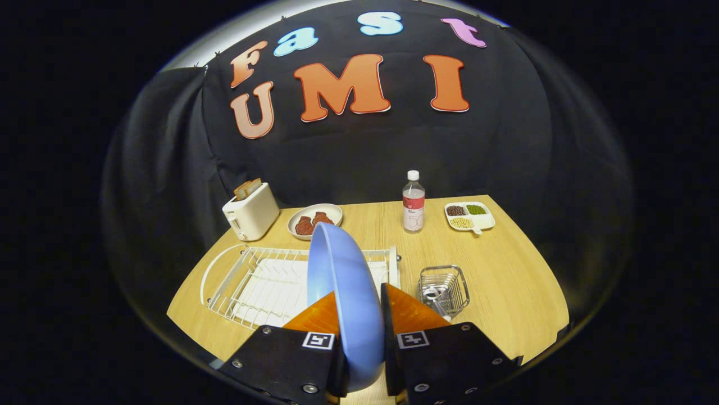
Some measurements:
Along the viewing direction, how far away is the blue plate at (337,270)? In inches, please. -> 4.1 in
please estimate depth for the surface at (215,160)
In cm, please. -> 73.9 cm
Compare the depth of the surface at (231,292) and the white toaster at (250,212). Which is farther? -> The white toaster at (250,212)
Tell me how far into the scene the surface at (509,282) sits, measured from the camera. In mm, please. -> 278 mm
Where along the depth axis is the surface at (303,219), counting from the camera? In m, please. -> 0.629 m
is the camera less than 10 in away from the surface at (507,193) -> No
